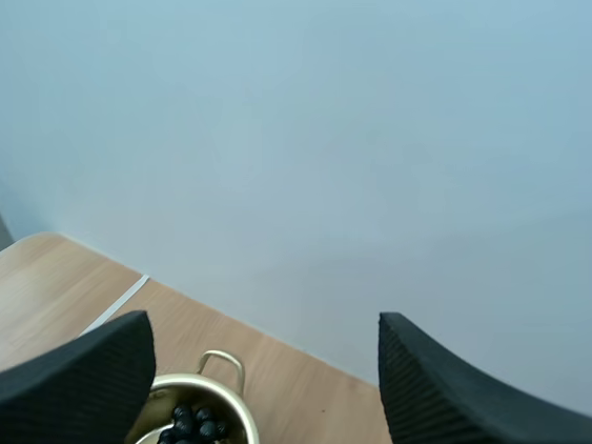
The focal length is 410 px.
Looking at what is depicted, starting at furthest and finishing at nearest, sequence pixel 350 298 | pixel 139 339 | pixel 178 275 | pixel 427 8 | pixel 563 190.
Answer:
pixel 178 275 > pixel 350 298 > pixel 563 190 > pixel 427 8 > pixel 139 339

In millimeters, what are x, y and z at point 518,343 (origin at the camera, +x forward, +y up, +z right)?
(376, -115, 211)

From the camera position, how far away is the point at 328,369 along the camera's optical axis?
0.535 m

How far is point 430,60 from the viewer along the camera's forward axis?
0.271 meters

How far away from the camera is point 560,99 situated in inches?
9.77

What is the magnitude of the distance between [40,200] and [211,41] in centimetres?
46.6

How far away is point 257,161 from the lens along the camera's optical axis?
0.397m

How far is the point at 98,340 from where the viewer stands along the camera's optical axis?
0.091 m

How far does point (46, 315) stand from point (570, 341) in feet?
2.028

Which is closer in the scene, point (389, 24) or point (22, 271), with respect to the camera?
point (389, 24)

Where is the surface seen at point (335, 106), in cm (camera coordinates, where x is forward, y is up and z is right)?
(32.4, 9.2, 3.2)

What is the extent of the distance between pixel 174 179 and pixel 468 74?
0.330m

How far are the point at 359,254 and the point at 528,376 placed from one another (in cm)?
20.8

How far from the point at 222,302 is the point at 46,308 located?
23.9cm

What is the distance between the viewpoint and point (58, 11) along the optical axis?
40.2 cm

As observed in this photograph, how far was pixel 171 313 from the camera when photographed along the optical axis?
1.915 ft

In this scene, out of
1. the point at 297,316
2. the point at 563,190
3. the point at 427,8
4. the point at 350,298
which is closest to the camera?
the point at 427,8

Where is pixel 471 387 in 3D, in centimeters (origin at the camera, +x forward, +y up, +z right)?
(6.9, -2.9, 3.0)

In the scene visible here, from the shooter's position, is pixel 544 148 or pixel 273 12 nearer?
pixel 544 148

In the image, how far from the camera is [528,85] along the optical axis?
25.3 centimetres

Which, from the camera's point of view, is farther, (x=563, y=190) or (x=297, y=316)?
(x=297, y=316)

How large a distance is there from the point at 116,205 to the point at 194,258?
130 millimetres

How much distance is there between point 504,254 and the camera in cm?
33.0
